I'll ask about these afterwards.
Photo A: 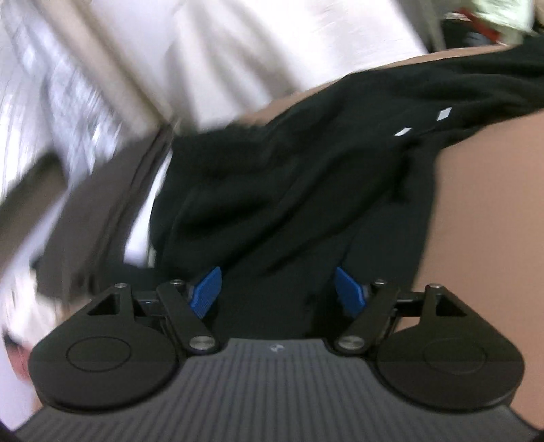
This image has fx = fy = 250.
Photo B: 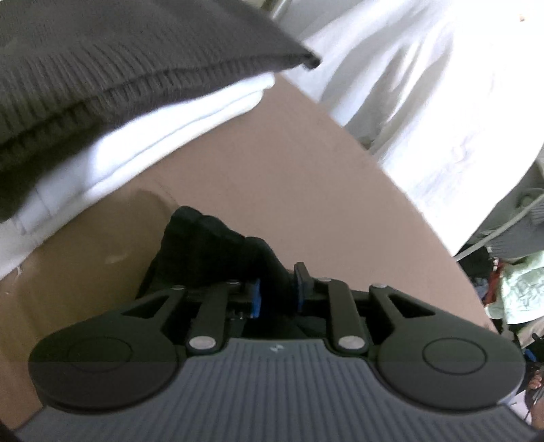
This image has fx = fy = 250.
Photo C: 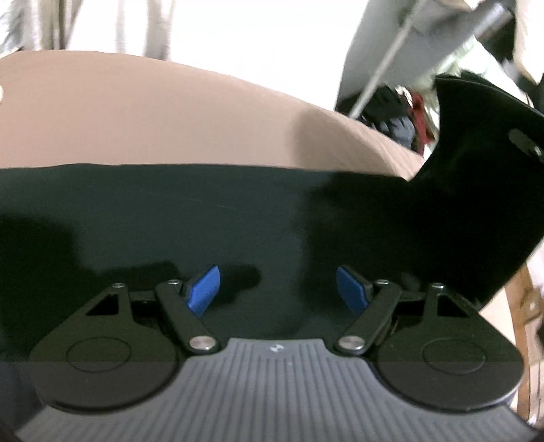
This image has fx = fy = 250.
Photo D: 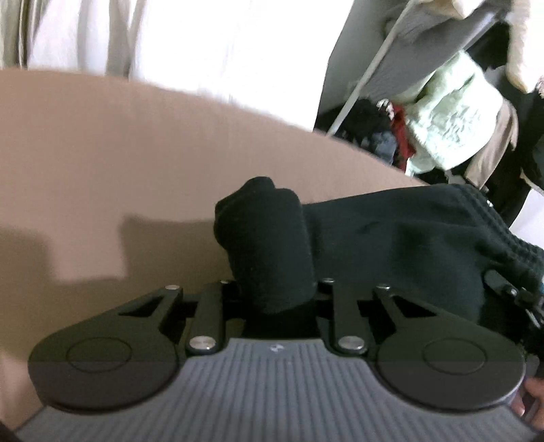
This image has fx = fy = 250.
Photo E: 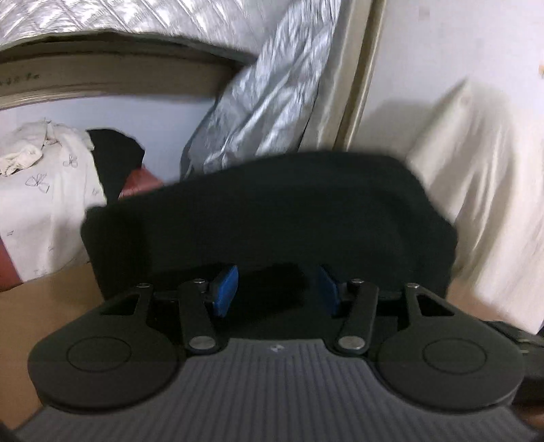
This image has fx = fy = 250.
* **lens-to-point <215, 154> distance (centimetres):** 80.8
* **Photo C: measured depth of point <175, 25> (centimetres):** 37.6
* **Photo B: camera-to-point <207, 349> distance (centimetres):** 6.0
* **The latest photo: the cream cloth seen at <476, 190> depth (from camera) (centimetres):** 53.4
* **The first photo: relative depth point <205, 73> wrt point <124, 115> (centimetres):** -17.2
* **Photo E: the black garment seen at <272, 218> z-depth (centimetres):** 17.9
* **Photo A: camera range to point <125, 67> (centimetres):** 85.9
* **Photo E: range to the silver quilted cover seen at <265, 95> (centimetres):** 76.3
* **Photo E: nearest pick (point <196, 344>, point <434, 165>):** point <196, 344>
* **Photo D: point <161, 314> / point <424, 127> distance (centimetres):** 89.3
